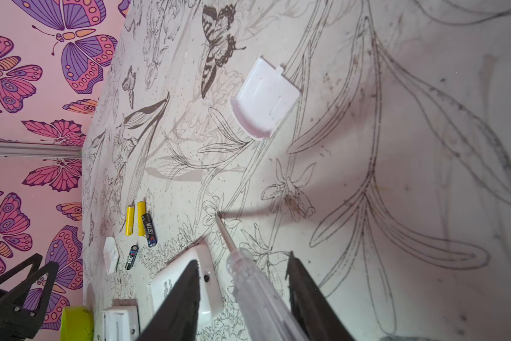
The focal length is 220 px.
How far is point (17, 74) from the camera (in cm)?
52.5
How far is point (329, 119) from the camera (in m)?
0.121
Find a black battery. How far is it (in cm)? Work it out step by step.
Pixel: (147, 221)
Edges: (145, 213), (153, 246)
Span in the image = √((153 − 145)² + (246 − 213)²) = 34 px
Real span ≈ 4.2 cm
Distance = focal length × real span ÷ span in the image = 220 × 4.2 ÷ 34 = 27.2 cm
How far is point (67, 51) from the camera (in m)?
0.511
